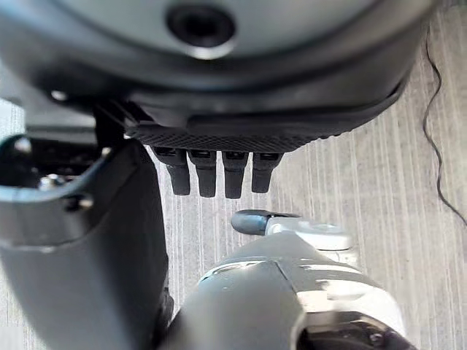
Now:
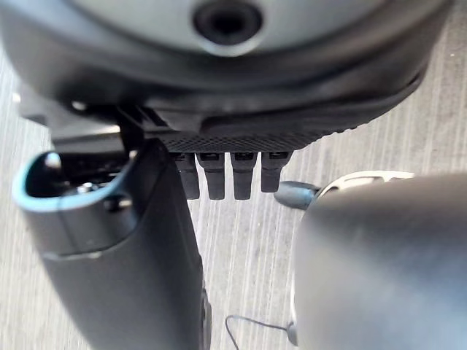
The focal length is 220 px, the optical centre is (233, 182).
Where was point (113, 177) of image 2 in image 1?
moved
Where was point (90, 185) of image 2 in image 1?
moved
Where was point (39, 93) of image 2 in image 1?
moved
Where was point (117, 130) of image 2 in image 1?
moved
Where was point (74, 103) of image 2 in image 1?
moved
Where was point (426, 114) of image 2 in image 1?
[351, 147]
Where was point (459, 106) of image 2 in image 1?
[376, 135]
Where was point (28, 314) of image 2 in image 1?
out of view
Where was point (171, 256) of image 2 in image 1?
on the gripper
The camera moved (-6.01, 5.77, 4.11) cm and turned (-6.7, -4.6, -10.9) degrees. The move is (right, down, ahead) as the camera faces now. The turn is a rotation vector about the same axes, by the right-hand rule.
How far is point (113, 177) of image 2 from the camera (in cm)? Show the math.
Same point in image 1: it moved, so can't triangulate
Depth ≈ 5.2 cm
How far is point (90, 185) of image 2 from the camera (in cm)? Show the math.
Same point in image 1: it moved, so can't triangulate
Depth ≈ 5.0 cm
